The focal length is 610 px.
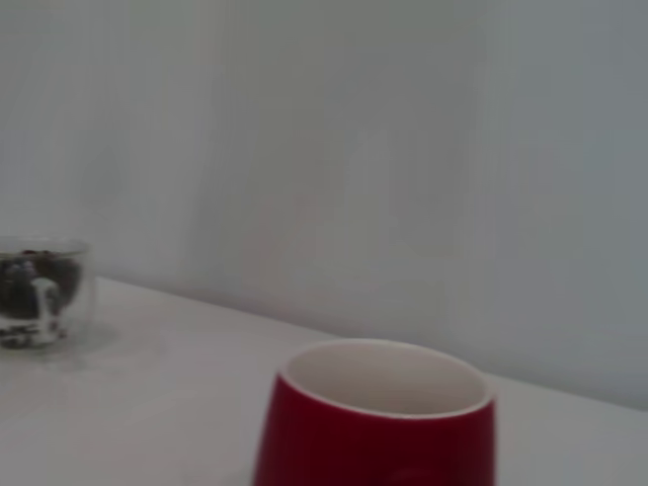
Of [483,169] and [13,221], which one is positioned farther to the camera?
[13,221]

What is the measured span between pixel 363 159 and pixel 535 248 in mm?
165

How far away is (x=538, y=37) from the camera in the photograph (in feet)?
1.551

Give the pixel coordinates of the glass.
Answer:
(39,294)

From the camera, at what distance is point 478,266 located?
0.522 metres

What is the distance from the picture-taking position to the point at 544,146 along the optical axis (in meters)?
0.484

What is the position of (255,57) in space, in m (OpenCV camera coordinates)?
(-0.071, -0.176, 0.579)

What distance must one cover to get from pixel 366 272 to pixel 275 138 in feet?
0.506

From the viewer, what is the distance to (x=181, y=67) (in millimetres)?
617

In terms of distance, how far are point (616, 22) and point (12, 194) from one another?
682mm

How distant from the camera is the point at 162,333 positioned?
550 mm

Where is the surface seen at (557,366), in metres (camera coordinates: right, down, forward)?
(0.186, 0.100, 0.508)

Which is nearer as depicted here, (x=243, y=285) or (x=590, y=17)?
(x=590, y=17)

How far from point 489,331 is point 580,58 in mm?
229

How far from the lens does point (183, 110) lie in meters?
0.625

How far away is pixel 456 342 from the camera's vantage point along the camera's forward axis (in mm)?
541

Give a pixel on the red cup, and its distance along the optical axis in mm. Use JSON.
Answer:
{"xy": [376, 426], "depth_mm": 244}

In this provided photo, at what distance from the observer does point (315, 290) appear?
592 millimetres

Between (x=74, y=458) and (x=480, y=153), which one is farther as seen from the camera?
(x=480, y=153)
